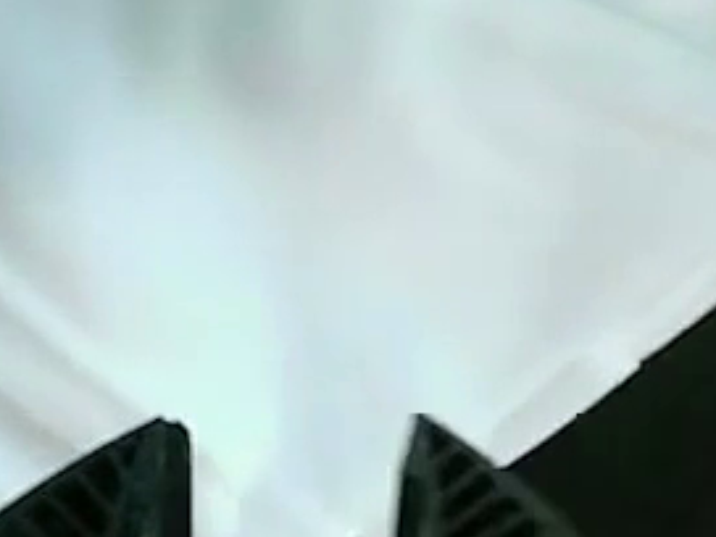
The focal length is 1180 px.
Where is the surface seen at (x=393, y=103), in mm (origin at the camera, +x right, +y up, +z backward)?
(5, 25, -183)

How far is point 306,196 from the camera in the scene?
0.186 metres

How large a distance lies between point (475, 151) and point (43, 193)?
6.7cm

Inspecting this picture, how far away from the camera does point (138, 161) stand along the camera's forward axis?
182 millimetres

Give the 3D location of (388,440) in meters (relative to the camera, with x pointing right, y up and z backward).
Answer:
(0.005, -0.028, -0.194)

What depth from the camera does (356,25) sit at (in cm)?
18.0

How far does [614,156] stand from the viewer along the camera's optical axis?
188mm

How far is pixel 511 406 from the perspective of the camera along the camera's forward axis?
0.195 m

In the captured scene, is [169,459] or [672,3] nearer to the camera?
[169,459]

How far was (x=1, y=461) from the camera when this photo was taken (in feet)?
0.619

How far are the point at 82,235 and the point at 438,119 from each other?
0.058 m

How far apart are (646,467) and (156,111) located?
9.8cm

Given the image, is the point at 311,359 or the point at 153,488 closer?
the point at 153,488

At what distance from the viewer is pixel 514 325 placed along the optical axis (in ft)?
0.632

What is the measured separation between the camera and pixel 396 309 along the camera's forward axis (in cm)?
19.1

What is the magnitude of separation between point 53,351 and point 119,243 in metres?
0.020

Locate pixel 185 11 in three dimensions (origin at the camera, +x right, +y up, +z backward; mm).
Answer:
(-26, 39, -179)

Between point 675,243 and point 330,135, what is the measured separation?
0.057 m

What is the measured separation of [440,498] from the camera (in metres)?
0.117

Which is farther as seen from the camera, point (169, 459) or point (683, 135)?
point (683, 135)
